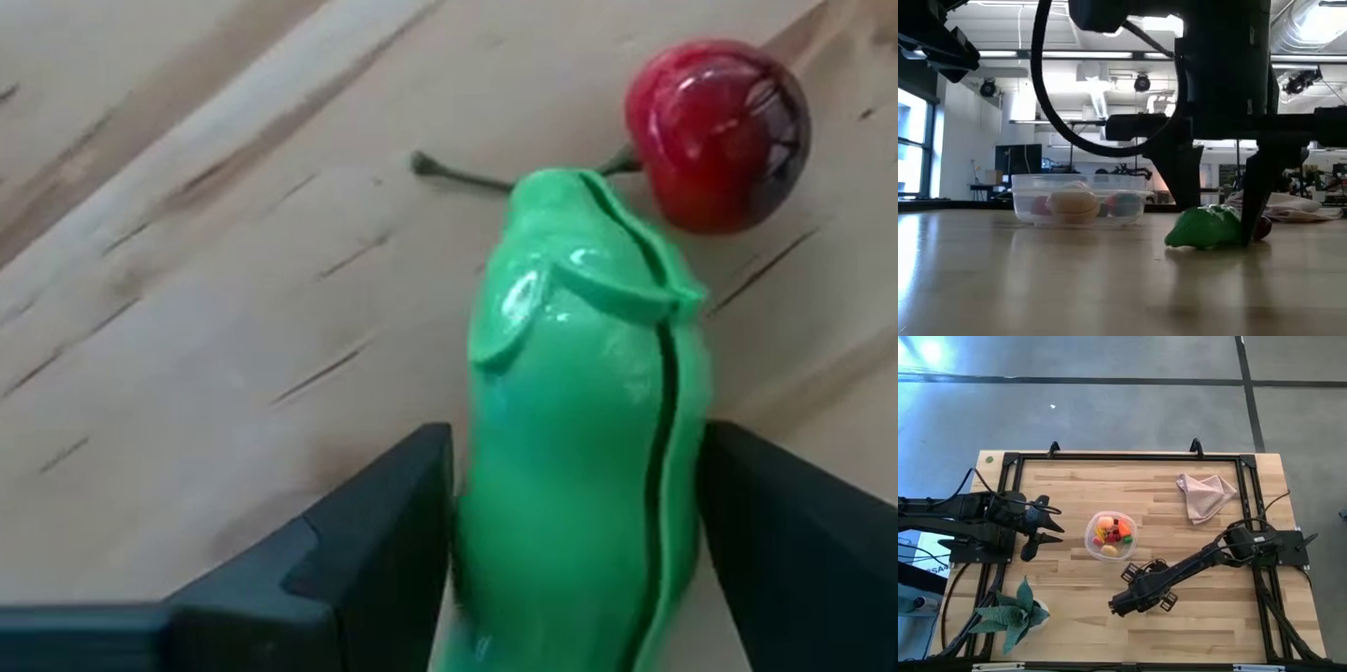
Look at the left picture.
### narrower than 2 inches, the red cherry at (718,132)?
Yes

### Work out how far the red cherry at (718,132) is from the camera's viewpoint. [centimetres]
8.9 centimetres

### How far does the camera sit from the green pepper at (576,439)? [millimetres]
85 millimetres

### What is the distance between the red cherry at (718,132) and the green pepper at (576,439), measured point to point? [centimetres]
4.1 centimetres

